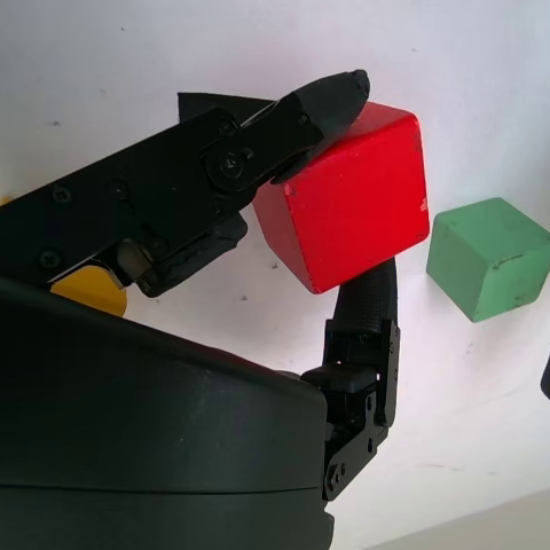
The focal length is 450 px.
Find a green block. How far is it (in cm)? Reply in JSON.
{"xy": [492, 257], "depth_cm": 23.0}
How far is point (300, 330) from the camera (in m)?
0.283
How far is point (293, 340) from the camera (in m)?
0.288
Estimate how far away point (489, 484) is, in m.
0.663
